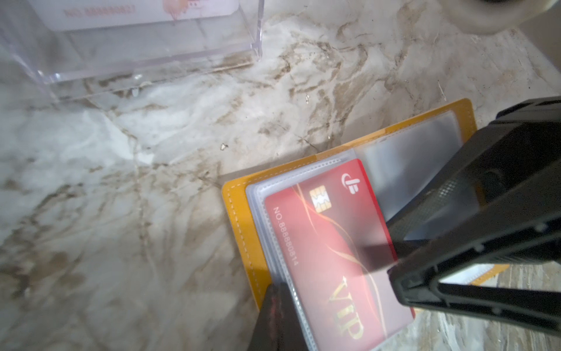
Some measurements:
Prompt: How far away from the viewer does the spot at (126, 97) sit (m)?
Response: About 0.10m from the camera.

Prompt: Camera-to-spot at (154, 193) range (m)?
Response: Estimated at 0.09m.

Prompt: How far from the camera would you say the spot at (282, 280) is (m)?
Response: 0.09m, roughly.

Prompt: What's the distance to the spot at (135, 207) from the camera position (m)?
Response: Depth: 0.09m.

Prompt: How far apart, point to point, are the spot at (70, 330) and the spot at (404, 293) (m)?
Response: approx 0.13m

